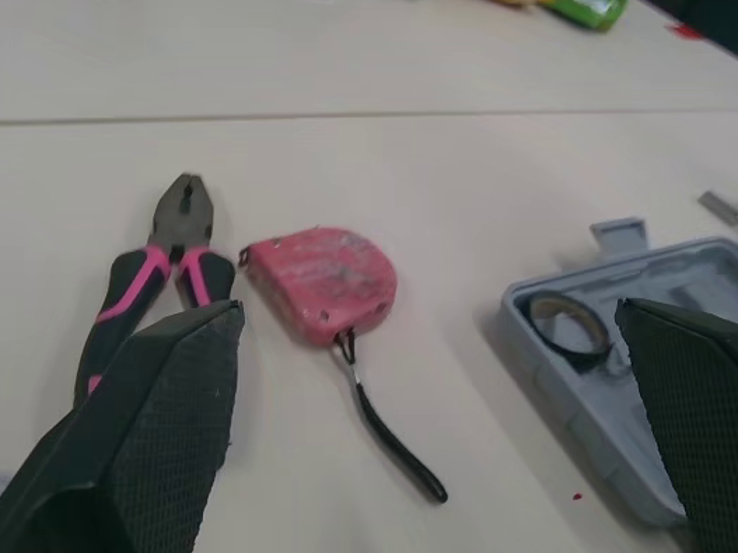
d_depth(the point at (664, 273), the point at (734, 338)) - 24.1 cm
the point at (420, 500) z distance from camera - 19.5 cm
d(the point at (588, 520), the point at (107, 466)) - 19.5 cm
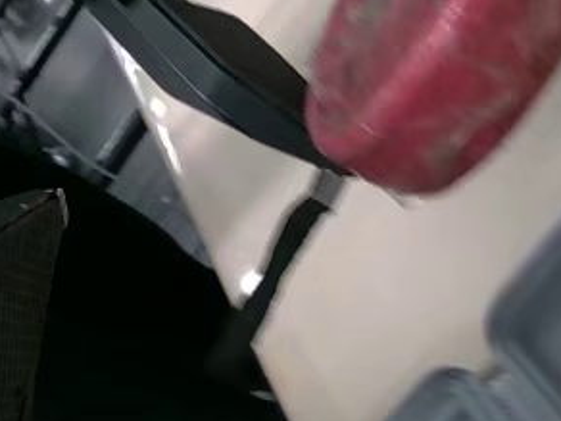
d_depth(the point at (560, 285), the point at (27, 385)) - 13.1 cm
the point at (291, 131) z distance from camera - 13.0 cm
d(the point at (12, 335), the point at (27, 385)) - 0.9 cm
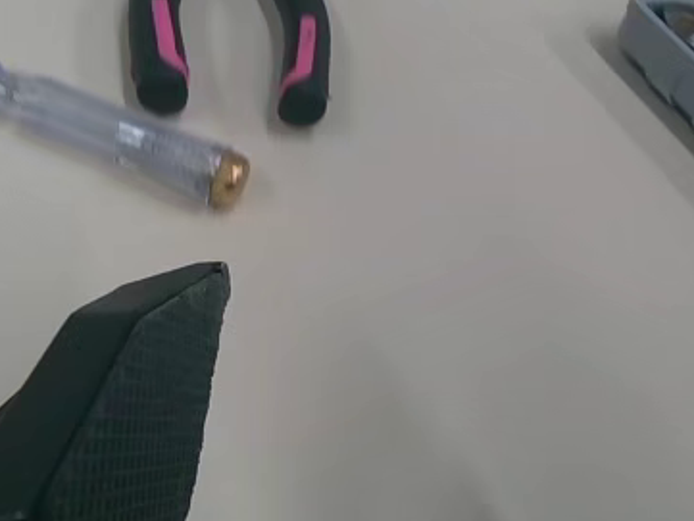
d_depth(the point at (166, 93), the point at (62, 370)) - 11.5 cm
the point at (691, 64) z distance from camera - 24.1 cm
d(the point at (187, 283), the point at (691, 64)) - 21.2 cm
